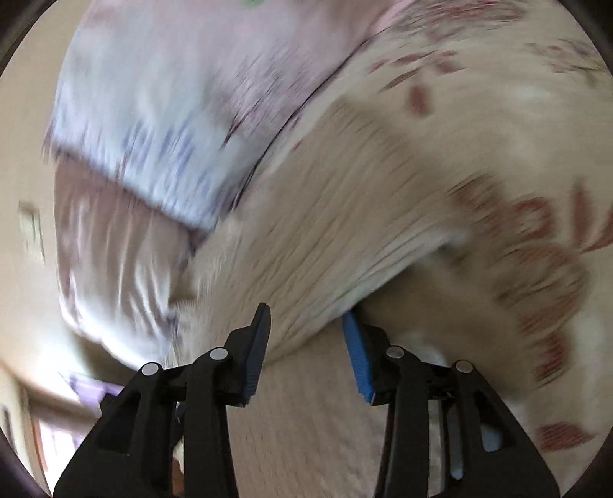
The depth of the pillow at x=161, y=126 is 8.1 in.
The pillow at x=161, y=126 and the spot at x=399, y=90 are 9.7 in apart.
Measured from the camera, the spot at x=314, y=439 is 4.7 in away.
In this photo, of the spot at x=357, y=440 and the spot at x=405, y=372, the one closer to the camera is the spot at x=405, y=372.
Along the camera's viewing axis, the spot at x=395, y=77 is 6.1 in out.
In this image, the depth of the spot at x=399, y=90 is roughly 5.9 in.
